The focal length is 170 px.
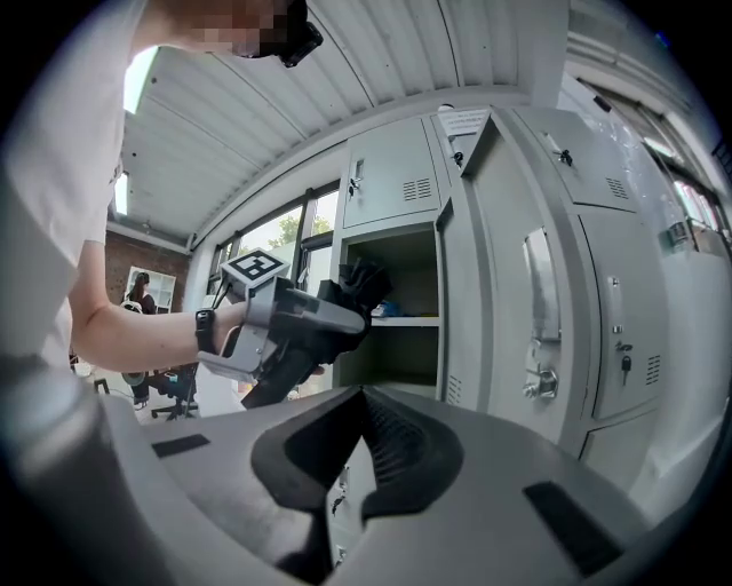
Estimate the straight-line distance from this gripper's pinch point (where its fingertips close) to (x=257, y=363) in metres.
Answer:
0.10

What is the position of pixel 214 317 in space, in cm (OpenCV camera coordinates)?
(-16.1, 2.1, 14.8)

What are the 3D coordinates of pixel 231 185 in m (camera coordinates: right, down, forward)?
(-1.792, -1.487, 1.715)

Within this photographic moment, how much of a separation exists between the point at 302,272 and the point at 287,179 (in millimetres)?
1010

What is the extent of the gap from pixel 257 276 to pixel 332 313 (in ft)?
0.31

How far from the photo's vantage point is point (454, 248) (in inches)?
11.15

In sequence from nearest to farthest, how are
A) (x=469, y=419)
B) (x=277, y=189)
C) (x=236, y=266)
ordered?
(x=469, y=419) < (x=236, y=266) < (x=277, y=189)

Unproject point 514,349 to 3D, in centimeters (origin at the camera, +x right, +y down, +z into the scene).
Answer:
(14.1, 5.0, 13.2)

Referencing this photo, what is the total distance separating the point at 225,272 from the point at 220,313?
50mm

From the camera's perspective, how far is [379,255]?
21.77 inches

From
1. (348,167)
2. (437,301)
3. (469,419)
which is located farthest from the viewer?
(437,301)

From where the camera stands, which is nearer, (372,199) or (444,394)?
(444,394)

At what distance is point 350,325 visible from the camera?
0.628 feet

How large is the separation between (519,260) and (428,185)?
33.3cm

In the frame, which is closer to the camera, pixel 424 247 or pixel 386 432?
pixel 386 432

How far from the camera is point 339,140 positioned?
1.18m

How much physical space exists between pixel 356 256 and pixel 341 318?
336mm

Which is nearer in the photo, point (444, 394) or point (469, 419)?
point (469, 419)

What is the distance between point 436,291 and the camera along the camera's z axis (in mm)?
694

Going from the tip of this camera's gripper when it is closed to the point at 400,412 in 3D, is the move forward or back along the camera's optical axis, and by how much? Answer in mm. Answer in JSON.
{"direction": "back", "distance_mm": 33}

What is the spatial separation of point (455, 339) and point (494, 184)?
234 mm

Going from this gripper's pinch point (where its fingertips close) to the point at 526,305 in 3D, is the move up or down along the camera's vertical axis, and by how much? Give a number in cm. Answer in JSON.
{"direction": "up", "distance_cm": 4.7}

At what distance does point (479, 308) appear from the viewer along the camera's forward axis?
0.18 meters

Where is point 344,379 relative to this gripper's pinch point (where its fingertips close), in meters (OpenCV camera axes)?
(-0.049, 0.159, 0.316)

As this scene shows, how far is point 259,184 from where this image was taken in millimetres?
1577

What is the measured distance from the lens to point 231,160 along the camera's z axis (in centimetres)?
134.8

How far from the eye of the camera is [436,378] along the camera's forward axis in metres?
0.58
